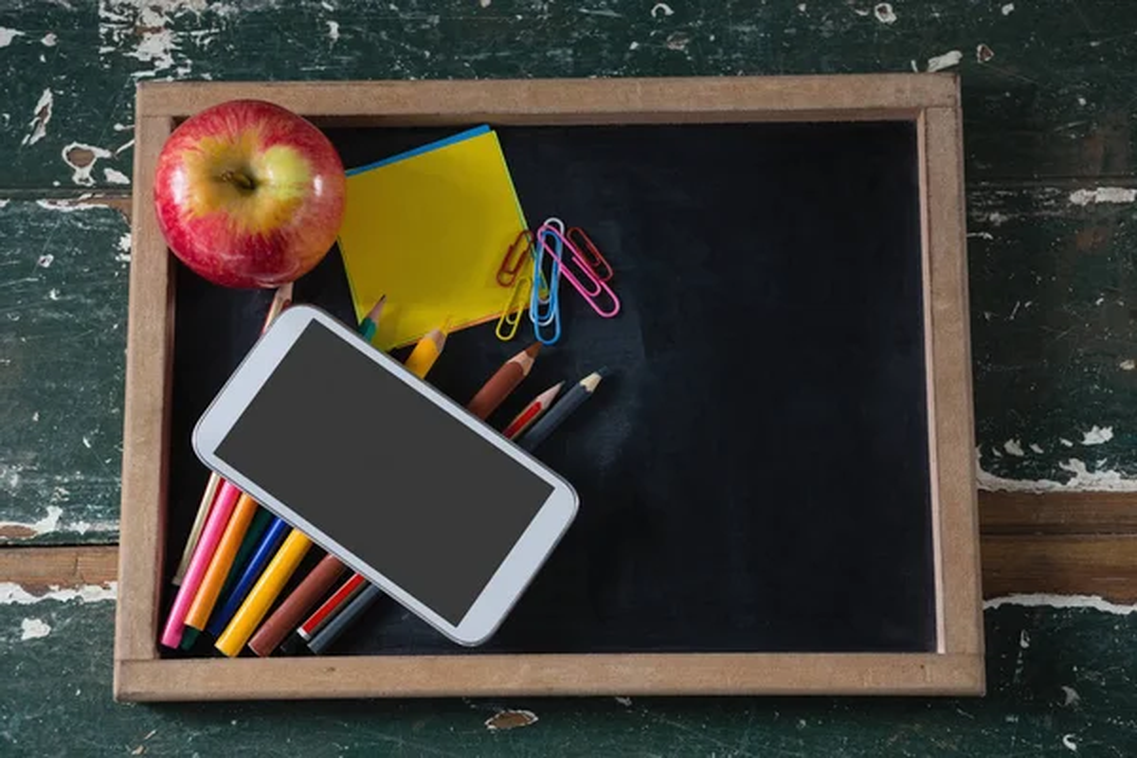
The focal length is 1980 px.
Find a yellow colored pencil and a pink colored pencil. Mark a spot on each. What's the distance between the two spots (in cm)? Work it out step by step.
Yellow colored pencil: pixel (296, 542), depth ≈ 82.3 cm
Pink colored pencil: pixel (199, 563), depth ≈ 82.2 cm
Offset across the image ≈ 4.1 cm
Depth offset = 82.3 - 82.2 = 0.1 cm
Distance = √(offset across the image² + depth offset²) = √(4.1² + 0.1²) = 4.1 cm
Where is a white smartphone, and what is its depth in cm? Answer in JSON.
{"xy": [387, 472], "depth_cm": 80.4}
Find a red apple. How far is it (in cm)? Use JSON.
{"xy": [249, 194], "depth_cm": 79.1}
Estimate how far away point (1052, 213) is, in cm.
88.3
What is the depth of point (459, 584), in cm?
80.2
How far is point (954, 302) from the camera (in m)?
0.832
